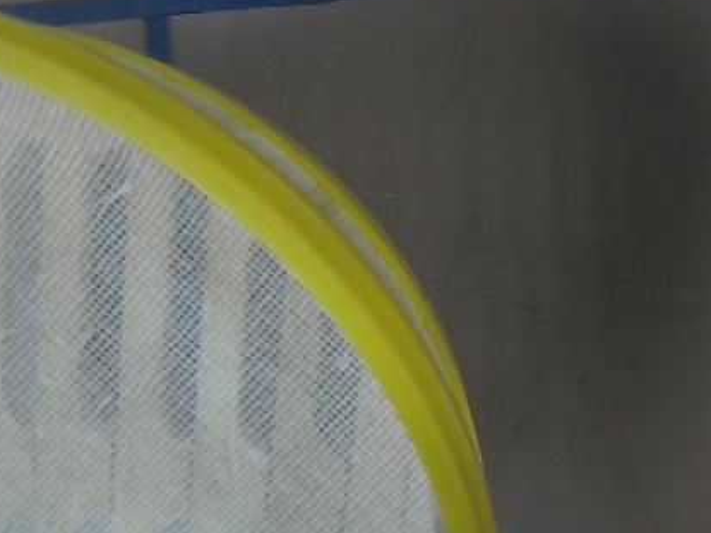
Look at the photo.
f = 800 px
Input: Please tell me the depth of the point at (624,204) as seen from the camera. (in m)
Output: Roughly 0.301 m.
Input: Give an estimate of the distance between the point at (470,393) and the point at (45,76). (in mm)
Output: Roughly 225 mm.
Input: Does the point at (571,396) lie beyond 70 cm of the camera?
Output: Nope.
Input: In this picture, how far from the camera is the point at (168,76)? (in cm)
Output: Roughly 13.9 cm.
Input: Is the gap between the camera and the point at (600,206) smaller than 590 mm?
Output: Yep.
